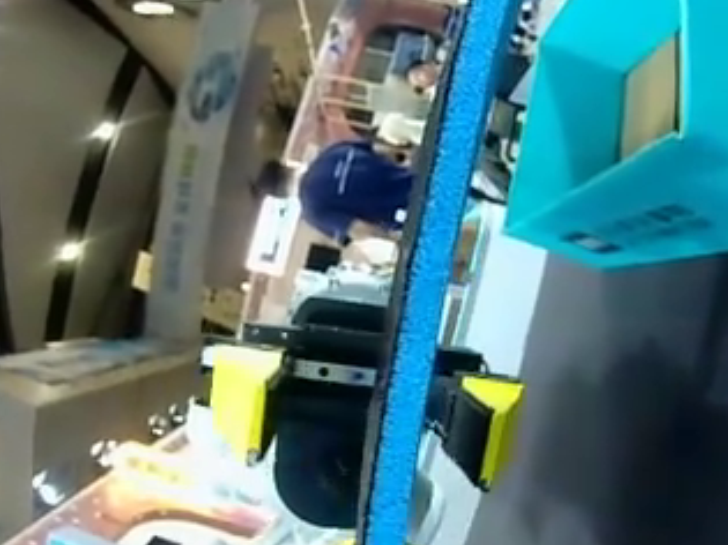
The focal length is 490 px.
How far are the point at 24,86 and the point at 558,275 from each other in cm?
620.9

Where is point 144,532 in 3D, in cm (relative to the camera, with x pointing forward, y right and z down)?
(367.8, -206.8, 229.6)

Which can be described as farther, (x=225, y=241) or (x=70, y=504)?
(x=225, y=241)

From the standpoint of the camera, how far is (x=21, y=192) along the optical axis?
191.14 inches

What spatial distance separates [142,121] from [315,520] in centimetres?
750.0

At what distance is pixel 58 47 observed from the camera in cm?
478.8

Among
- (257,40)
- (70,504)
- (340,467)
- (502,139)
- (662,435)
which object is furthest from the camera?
(257,40)

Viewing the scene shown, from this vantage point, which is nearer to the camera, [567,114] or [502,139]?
[567,114]

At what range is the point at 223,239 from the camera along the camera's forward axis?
697.9 cm

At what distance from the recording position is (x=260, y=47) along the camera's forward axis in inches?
247.50

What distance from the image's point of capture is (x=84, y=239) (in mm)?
6049

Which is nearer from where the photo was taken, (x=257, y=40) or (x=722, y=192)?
(x=722, y=192)

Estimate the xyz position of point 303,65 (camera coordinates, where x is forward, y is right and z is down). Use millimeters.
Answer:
(6424, -840, -2956)

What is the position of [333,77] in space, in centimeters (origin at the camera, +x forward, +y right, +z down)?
(632.7, -41.4, -271.1)

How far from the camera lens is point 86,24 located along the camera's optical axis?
5083mm

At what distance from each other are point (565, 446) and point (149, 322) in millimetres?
7397

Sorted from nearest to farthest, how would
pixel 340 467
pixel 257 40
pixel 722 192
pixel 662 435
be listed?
pixel 340 467
pixel 722 192
pixel 662 435
pixel 257 40

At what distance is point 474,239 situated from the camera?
4.415 ft

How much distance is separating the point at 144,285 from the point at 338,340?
7.65 m

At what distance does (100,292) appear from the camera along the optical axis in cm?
652.0

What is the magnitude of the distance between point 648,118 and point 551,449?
1.440ft

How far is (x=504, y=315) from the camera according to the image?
104.7cm

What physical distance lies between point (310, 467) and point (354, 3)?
6768 millimetres
